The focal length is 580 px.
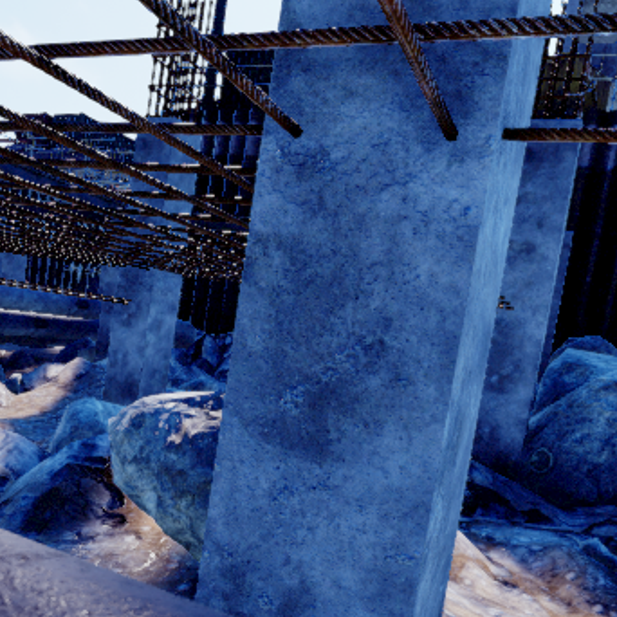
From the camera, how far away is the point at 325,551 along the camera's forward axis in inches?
55.5

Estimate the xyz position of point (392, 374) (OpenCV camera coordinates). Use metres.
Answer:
(0.21, 0.17, 1.39)

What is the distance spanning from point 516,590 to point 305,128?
3.39m

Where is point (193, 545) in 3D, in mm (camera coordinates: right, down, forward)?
(-453, 949, 2207)

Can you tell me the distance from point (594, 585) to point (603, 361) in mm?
4542

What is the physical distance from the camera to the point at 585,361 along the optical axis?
7634 millimetres

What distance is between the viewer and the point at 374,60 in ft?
4.92

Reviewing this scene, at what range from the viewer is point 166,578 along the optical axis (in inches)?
87.8

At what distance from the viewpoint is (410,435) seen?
1.36m

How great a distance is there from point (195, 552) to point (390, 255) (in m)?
1.50

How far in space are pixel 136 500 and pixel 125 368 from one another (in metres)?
5.65

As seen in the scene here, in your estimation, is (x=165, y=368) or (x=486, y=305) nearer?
(x=486, y=305)

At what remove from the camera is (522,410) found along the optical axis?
5882 millimetres

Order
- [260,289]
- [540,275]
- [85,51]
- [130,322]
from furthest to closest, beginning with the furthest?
[130,322] > [540,275] > [260,289] > [85,51]

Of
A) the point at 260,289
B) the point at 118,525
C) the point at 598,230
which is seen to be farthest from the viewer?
the point at 598,230

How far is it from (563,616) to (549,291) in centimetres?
337

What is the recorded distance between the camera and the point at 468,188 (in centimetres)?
137

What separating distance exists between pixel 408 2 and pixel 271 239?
0.65 m

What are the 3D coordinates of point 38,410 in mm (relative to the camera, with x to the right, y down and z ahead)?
(-4900, 1914, 10531)

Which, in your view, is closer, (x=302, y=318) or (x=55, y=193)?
(x=302, y=318)

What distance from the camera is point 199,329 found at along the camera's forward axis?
1558 centimetres

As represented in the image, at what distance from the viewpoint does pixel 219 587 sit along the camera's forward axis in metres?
1.52

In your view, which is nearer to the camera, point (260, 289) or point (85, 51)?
point (85, 51)
